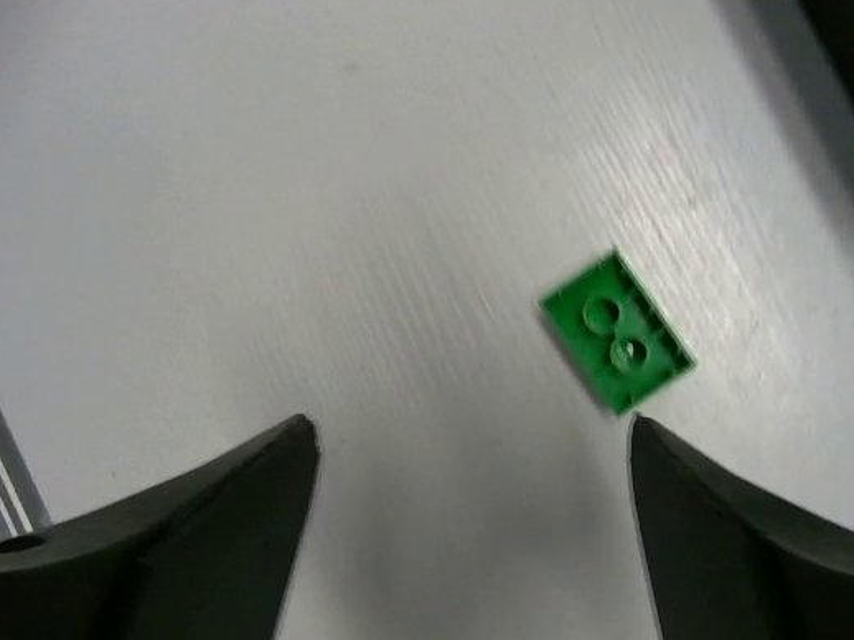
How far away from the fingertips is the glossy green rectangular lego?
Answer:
Roughly 3.4 inches.
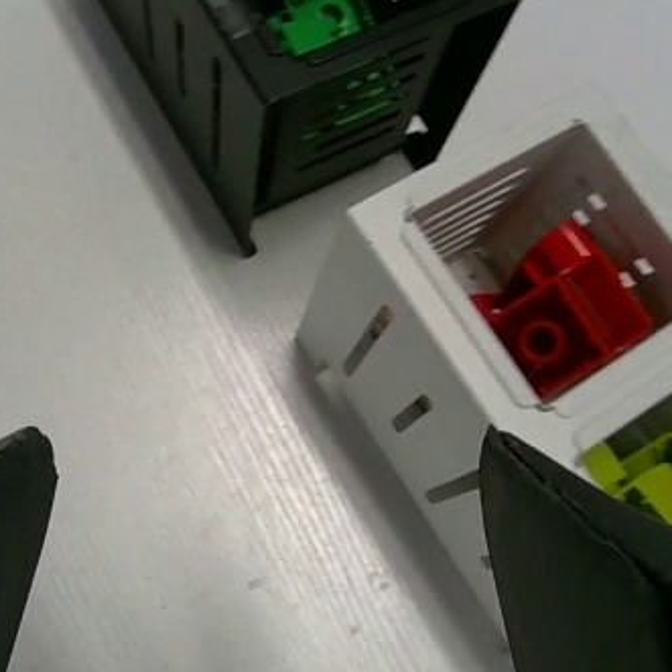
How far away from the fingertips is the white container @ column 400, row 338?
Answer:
Roughly 4.9 inches.
